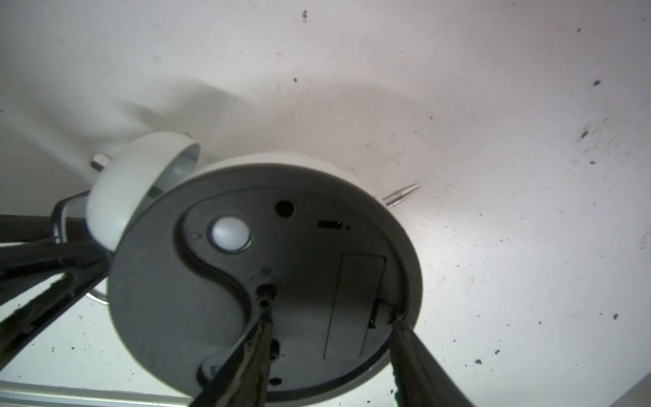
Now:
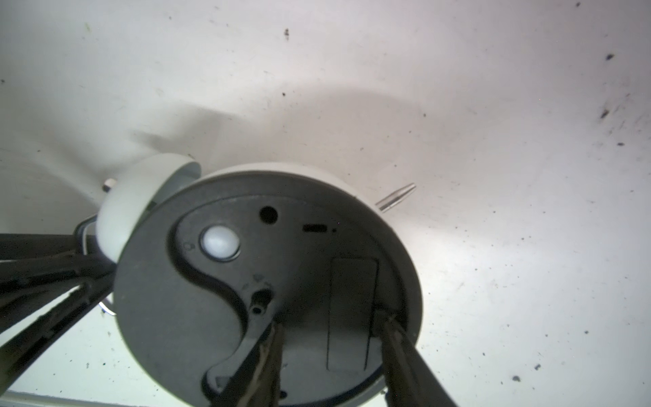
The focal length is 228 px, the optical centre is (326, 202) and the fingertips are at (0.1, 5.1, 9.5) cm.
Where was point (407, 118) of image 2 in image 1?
[414, 118]
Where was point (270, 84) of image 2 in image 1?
[281, 67]
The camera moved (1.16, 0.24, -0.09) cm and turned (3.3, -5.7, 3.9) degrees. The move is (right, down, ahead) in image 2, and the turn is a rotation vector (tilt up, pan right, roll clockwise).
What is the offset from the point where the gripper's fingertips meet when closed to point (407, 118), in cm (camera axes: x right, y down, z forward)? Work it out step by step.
Match in image 1: (414, 118)
Lens distortion: small
Corrected for the turn = (414, 118) rotated by (-3.3, 5.7, -3.9) degrees = (433, 123)
Shift in x = 433 − 407 = 26 px
Pixels from centre = 433 − 326 = 107 px
Depth = (focal length × move right − pixels from centre × move ahead) ÷ shift = (228 × 1.16 − 107 × (-0.09)) ÷ 26 = (264.48 − (-9.63)) ÷ 26 = 274.11 ÷ 26 = 10.5 cm
Right of the camera ≈ 3.7 cm
Down from the camera ≈ -3.6 cm
Offset = (right, down, depth) − fingertips = (3.7, -3.6, 10.5) − (0.1, 5.1, 9.5) = (3.6, -8.7, 1.0) cm
If I closed now, would that point be between the fingertips? no
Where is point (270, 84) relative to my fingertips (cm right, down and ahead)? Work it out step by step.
Match in image 1: (281, 67)
Lens distortion: small
Corrected for the turn = (281, 67) rotated by (-3.3, 5.7, -3.9) degrees = (297, 89)
Shift in x = 297 − 270 = 27 px
Pixels from centre = 297 − 326 = -29 px
Depth = (focal length × move right − pixels from centre × move ahead) ÷ shift = (228 × 1.16 − (-29) × (-0.09)) ÷ 27 = (264.48 − 2.61) ÷ 27 = 261.87 ÷ 27 = 9.7 cm
Right of the camera ≈ -2.4 cm
Down from the camera ≈ -4.7 cm
Offset = (right, down, depth) − fingertips = (-2.4, -4.7, 9.7) − (0.1, 5.1, 9.5) = (-2.5, -9.8, 0.2) cm
If I closed now, would that point be between the fingertips? no
